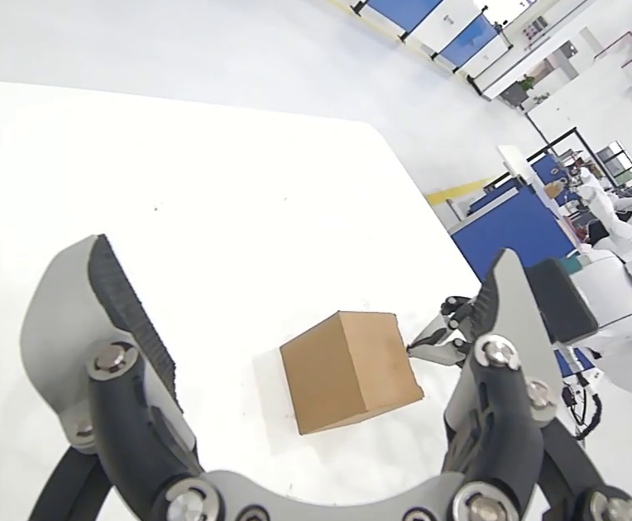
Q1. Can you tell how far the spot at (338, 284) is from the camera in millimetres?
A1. Roughly 483 mm.

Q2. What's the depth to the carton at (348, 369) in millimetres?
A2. Roughly 315 mm.

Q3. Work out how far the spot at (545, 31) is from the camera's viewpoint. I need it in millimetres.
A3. Roughly 5111 mm.

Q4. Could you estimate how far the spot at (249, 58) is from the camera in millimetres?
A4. Roughly 2127 mm.

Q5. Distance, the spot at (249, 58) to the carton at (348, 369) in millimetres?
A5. Roughly 2202 mm.

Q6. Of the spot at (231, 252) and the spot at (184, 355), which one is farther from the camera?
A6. The spot at (231, 252).

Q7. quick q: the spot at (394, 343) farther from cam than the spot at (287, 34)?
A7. No.

